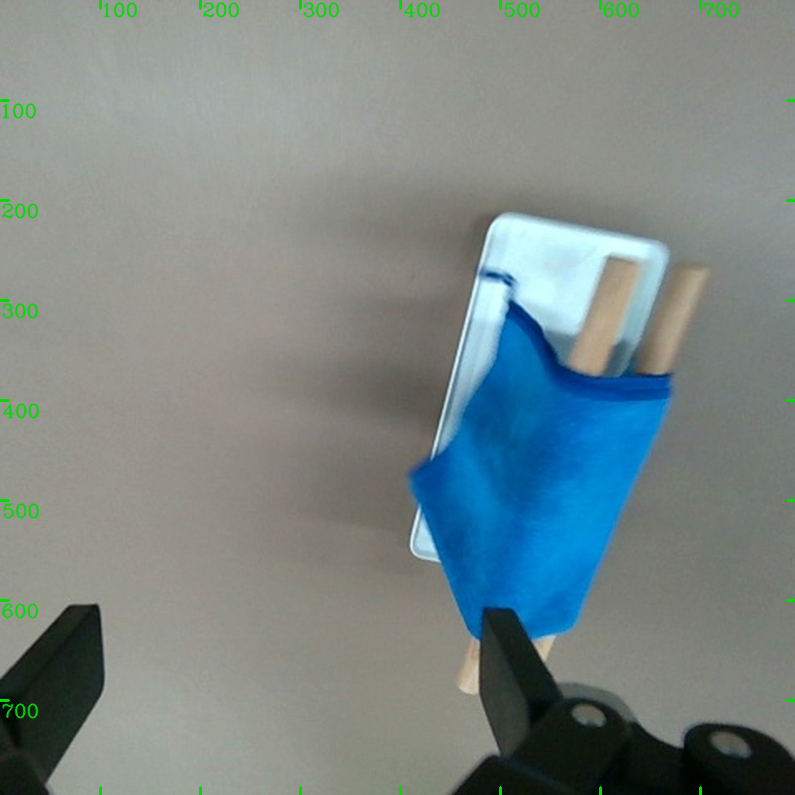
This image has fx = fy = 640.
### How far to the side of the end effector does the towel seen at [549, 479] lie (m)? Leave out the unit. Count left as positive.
-0.114

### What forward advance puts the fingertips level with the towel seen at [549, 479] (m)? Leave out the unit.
0.144

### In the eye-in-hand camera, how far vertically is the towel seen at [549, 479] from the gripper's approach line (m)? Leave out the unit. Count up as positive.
0.014

